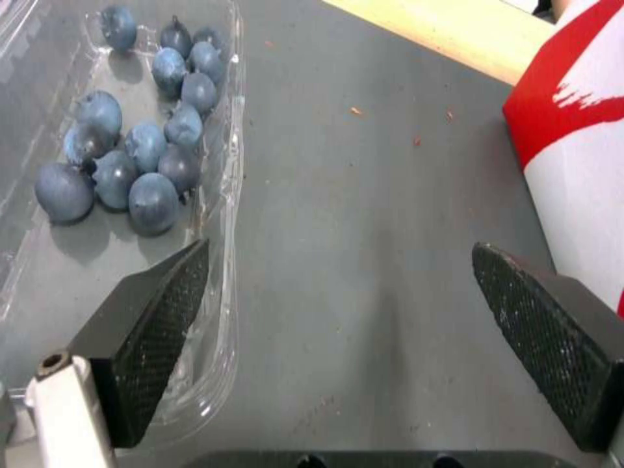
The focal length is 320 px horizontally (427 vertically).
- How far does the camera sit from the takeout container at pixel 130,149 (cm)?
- Approx. 15.5 cm.
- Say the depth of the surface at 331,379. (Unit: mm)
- Approx. 136 mm.
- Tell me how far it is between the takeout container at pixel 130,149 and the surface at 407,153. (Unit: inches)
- Approx. 6.9 in.
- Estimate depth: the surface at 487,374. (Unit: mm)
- Approx. 154 mm.
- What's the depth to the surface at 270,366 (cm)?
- Approx. 13.2 cm.
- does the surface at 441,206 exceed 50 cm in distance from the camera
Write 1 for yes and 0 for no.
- 0
